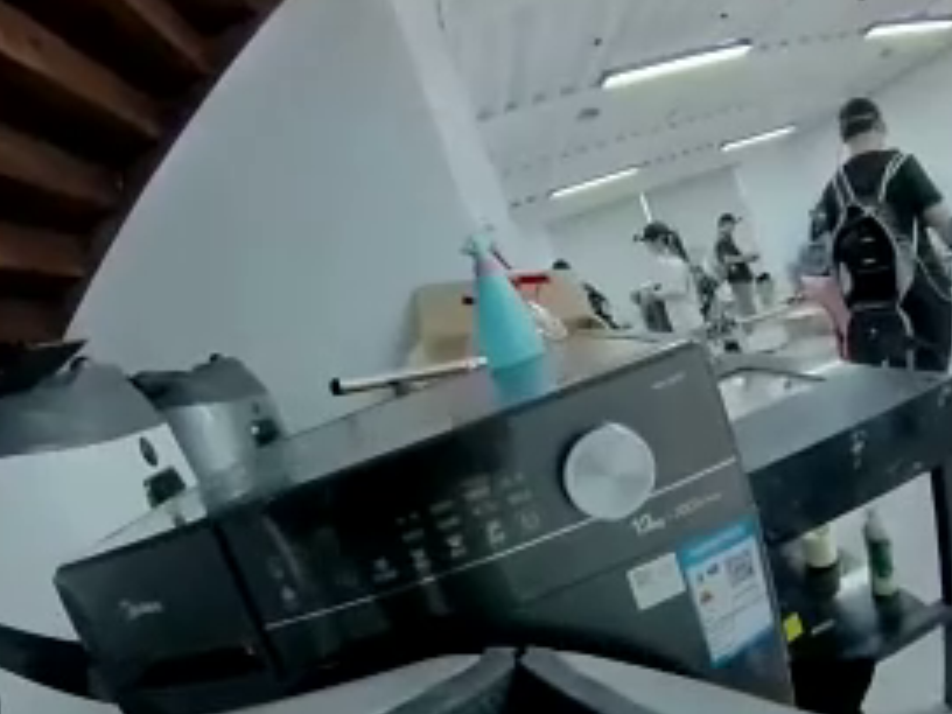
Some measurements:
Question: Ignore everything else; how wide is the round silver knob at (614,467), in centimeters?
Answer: Roughly 6.2 cm

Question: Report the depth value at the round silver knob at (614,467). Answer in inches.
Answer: Roughly 13.5 in

